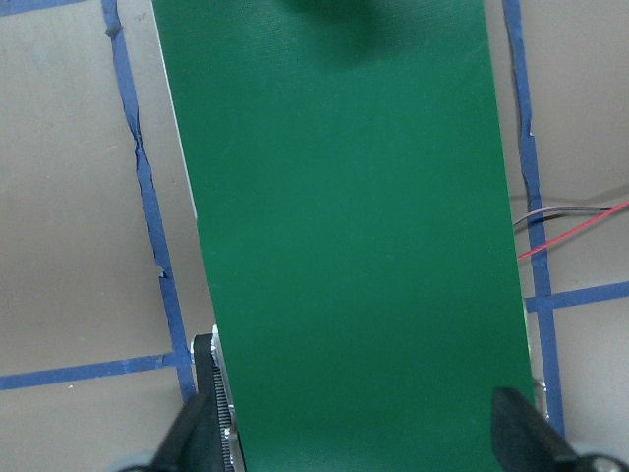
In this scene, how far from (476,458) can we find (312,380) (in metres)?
0.092

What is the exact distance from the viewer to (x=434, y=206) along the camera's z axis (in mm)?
215

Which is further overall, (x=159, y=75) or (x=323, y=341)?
(x=159, y=75)

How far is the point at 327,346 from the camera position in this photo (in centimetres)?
22.6

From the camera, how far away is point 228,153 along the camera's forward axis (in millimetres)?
216

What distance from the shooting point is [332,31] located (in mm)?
208

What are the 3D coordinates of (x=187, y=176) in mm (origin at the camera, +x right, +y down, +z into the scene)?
(-62, -29, 219)

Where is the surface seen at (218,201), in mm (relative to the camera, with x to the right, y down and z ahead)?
(-47, -17, 219)

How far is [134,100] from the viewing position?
0.285m

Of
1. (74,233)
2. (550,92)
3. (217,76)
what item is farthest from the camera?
(74,233)

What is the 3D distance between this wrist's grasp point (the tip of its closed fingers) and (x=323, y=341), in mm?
66

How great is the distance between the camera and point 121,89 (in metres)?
0.285

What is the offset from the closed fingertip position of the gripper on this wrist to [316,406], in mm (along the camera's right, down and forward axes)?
(-12, 28, 69)

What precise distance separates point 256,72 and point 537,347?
0.791 feet

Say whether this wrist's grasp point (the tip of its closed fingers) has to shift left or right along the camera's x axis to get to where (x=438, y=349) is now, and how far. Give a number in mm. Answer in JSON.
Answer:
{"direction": "right", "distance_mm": 48}

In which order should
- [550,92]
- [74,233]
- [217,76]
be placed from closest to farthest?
[217,76]
[550,92]
[74,233]

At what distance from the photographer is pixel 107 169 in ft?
0.956

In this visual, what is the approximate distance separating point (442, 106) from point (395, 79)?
0.082 feet

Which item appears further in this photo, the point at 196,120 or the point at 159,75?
the point at 159,75

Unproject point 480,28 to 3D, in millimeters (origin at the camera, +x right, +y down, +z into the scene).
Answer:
(73, -93, 205)

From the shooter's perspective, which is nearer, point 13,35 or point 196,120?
point 196,120

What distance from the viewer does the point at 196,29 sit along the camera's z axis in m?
0.210

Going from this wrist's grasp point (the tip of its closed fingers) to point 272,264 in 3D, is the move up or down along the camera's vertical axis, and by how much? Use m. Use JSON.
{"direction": "up", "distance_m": 0.044}

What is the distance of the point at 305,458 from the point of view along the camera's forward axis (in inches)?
9.16

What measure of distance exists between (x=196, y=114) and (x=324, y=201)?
0.073 meters

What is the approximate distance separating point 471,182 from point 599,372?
0.179 m

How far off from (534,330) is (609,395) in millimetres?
68
